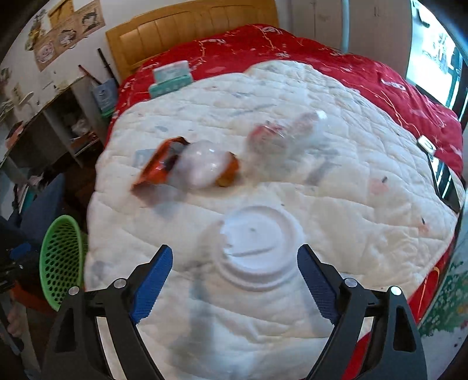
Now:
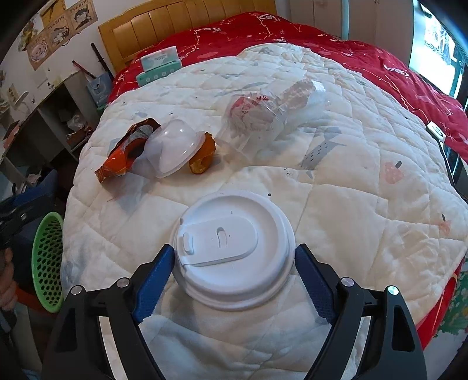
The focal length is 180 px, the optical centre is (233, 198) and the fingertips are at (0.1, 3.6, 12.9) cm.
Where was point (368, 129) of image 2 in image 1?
[361, 149]
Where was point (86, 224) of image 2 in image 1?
[118, 227]
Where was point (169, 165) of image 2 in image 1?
[201, 179]
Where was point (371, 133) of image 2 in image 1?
[363, 153]
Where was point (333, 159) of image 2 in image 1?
[331, 177]
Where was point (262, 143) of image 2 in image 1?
[276, 163]
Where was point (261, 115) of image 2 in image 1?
[276, 142]
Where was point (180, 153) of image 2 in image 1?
[210, 170]
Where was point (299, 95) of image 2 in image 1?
[306, 124]
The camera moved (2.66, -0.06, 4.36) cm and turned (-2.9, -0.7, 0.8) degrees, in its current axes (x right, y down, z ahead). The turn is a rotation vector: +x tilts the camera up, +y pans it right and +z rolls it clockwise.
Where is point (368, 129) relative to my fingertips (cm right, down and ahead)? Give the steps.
Same point in image 1: (361, 149)
Lens distortion: too large to triangulate
Depth: about 18.5 cm
Right of the camera: about 18.8 cm
Down from the camera: about -9.7 cm
Offset = (right, down, depth) - fingertips = (18.8, -9.7, 18.5) - (0.1, 3.6, 12.9) = (18.7, -13.3, 5.6) cm
Between the fingers? no
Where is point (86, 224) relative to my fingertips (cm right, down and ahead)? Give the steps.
Same point in image 1: (118, 227)
Lens distortion: too large to triangulate
Depth: about 15.6 cm
Right of the camera: about -17.1 cm
Down from the camera: about 2.9 cm
Offset = (right, down, depth) - fingertips = (-17.1, 2.9, 15.6) - (0.1, 3.6, 12.9) = (-17.2, -0.7, 2.7) cm
Between the fingers? no
